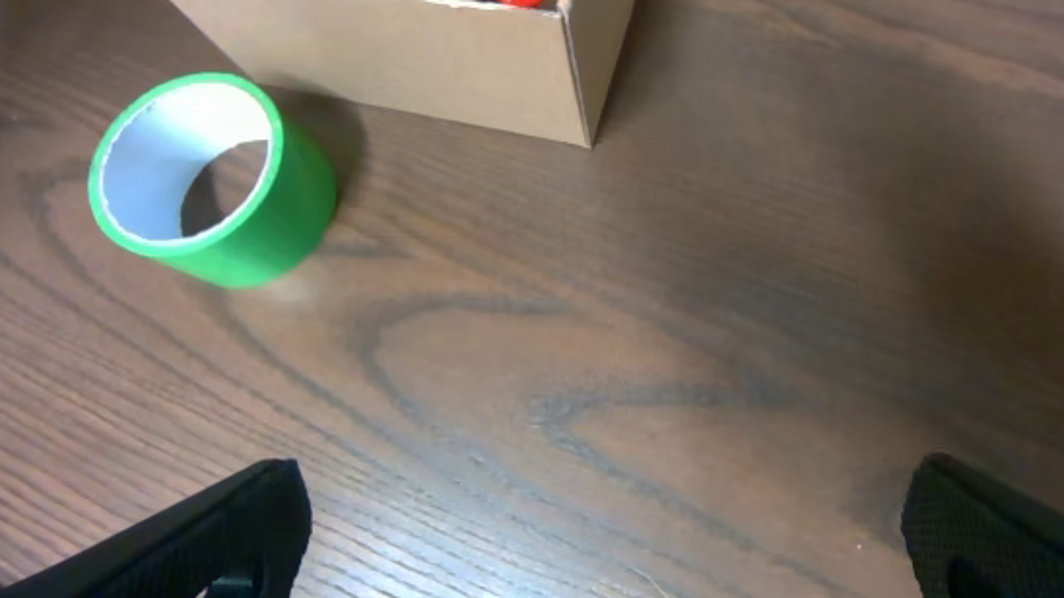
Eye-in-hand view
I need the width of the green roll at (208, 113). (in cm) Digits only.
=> 10.0
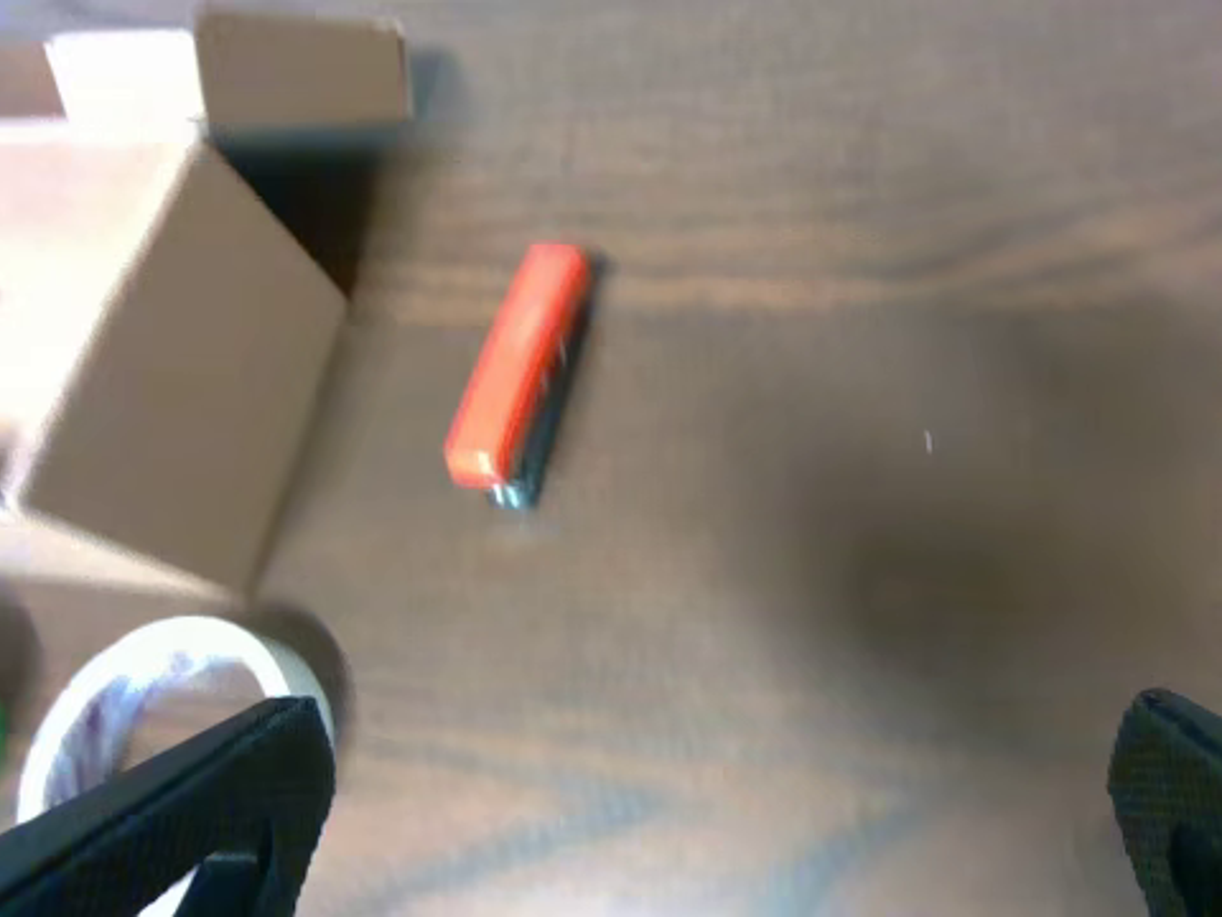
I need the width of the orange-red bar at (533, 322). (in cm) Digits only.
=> 2.4
